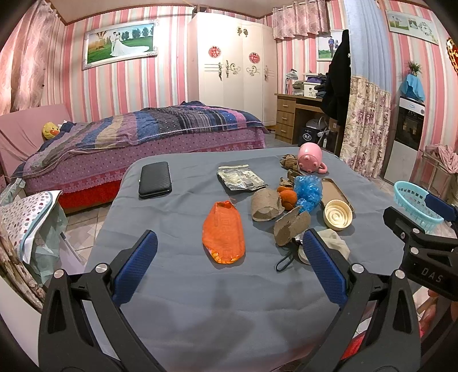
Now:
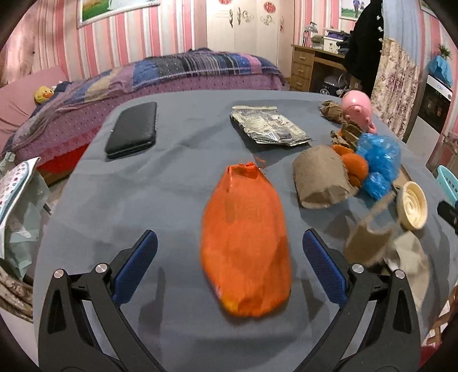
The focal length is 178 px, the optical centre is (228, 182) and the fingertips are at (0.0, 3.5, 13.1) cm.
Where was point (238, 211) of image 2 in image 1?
[220, 222]
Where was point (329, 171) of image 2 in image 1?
[267, 201]
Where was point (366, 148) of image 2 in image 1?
[297, 185]
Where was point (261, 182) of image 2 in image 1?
[232, 210]
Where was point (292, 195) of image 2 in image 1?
[249, 215]
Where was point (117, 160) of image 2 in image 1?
[148, 199]
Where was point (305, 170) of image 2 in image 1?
[254, 202]
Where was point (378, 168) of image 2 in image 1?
[303, 196]
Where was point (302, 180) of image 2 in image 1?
[253, 207]
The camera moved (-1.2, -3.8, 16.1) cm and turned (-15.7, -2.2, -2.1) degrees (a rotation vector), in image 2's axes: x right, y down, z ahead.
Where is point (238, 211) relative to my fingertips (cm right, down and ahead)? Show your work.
Match in image 1: (220, 222)
Lens distortion: small
Without the rotation = (220, 222) rotated by (15.7, 2.2, 2.1) degrees = (226, 172)
Parallax in y = 172 - 211 = -39 px
Pixels from centre = 172 - 182 = -10 px
Depth = (focal length * move down - pixels from centre * move ahead) / parallax = (178 * (-3.8) - (-10) * 16.1) / (-39) = (-676.4 - (-161)) / (-39) = -515.4 / (-39) = 13.2 cm
Right of the camera = (x - centre x) * depth / focal length = (238 - 228) * 13.2 / 178 = 0.7 cm
Down from the camera = (y - centre y) * depth / focal length = (211 - 182) * 13.2 / 178 = 2.2 cm
Offset = (right, down, depth) - fingertips = (0.7, 2.2, 13.2) - (0.0, 3.5, 13.1) = (0.7, -1.3, 0.1) cm
Between the fingers? maybe
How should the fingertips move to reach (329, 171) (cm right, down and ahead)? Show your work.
Match in image 1: (267, 201)
Lens distortion: too large to triangulate
Estimated depth ≈ 13.9 cm
Right of the camera ≈ 9.0 cm
Down from the camera ≈ -1.0 cm
Offset = (right, down, depth) - fingertips = (9.0, -1.0, 13.9) - (0.0, 3.5, 13.1) = (9.0, -4.5, 0.8) cm
Between the fingers? no
